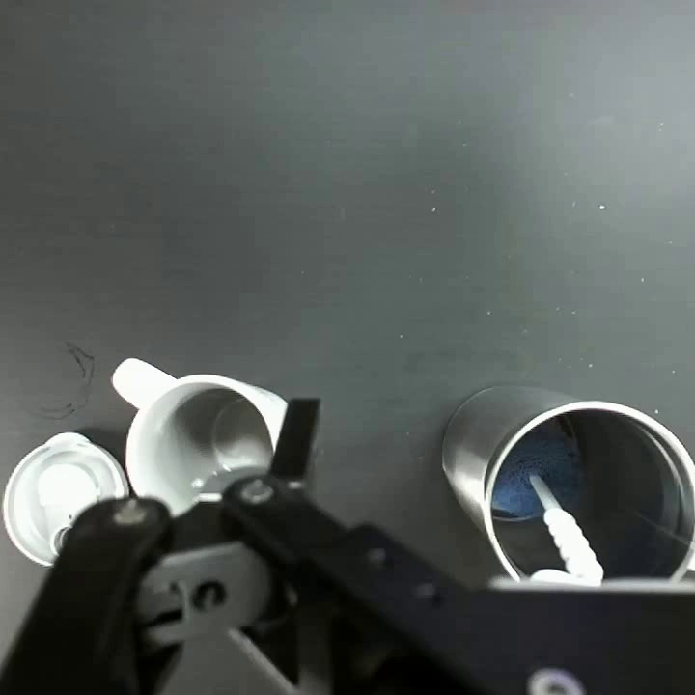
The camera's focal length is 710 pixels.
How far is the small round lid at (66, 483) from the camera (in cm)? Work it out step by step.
Actual size ~ 8.6 cm
Opposite edges: (10, 535), (103, 450)
Size in the image = sqrt((103 - 10)**2 + (535 - 450)**2) = 126 px
Depth = focal length * actual size / size in the image = 710 * 8.6 / 126 = 48.5 cm
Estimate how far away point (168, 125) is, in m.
0.53
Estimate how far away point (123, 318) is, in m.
0.52
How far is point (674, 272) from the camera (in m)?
0.51
